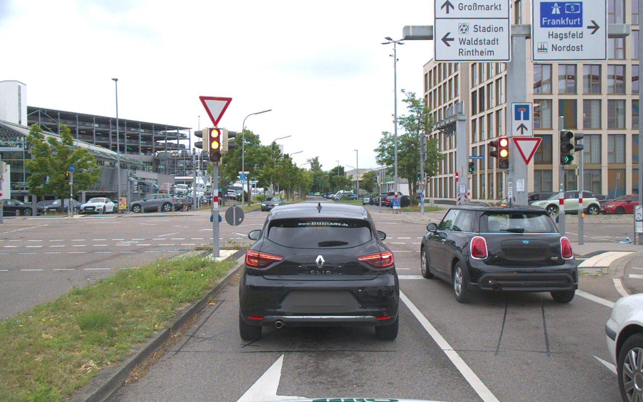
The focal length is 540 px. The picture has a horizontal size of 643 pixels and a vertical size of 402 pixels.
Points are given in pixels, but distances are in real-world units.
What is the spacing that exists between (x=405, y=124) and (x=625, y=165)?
77.4 feet

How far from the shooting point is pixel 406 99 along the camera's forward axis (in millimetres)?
57844

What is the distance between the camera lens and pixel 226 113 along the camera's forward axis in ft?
45.1

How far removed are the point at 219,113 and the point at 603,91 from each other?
5478 centimetres

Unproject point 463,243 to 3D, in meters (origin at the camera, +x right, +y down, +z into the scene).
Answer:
(1.98, 0.63, 7.79)

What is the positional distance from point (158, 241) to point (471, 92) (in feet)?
201

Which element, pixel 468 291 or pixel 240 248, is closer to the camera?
pixel 468 291

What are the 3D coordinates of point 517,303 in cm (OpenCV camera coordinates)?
(279, 147, 789)

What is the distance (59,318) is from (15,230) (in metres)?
22.1

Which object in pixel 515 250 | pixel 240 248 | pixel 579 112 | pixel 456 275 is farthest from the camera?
pixel 579 112

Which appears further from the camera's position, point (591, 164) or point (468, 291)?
point (591, 164)

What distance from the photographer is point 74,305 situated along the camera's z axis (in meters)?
6.91

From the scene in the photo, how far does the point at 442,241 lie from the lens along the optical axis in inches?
370

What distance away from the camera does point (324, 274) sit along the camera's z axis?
5342 mm

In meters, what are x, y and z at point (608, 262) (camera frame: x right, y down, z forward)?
(6.50, 1.43, 12.49)

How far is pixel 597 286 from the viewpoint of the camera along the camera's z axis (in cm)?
933

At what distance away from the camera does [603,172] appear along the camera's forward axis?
57244 millimetres

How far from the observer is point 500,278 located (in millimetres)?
7549

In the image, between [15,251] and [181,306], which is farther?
[15,251]

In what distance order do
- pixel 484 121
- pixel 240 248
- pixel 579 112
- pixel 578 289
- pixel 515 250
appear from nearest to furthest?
pixel 515 250
pixel 578 289
pixel 240 248
pixel 579 112
pixel 484 121

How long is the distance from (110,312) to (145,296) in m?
0.90

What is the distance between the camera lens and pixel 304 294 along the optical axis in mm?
5349

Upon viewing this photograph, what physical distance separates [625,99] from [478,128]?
1760 cm
